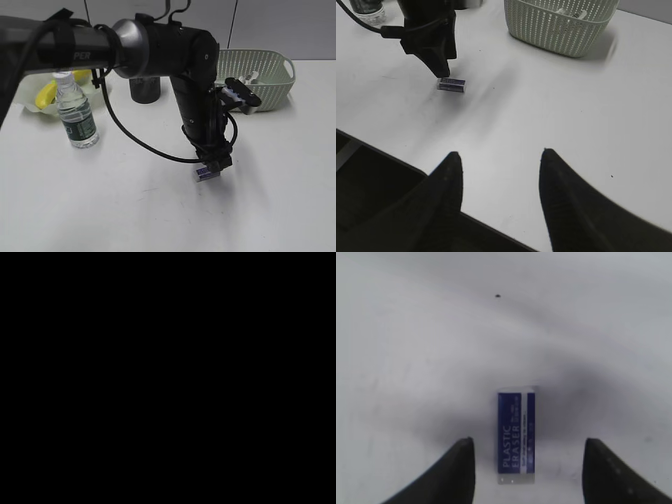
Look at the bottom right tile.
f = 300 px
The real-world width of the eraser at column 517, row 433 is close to 1.9 centimetres.
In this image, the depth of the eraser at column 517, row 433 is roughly 15.5 centimetres.
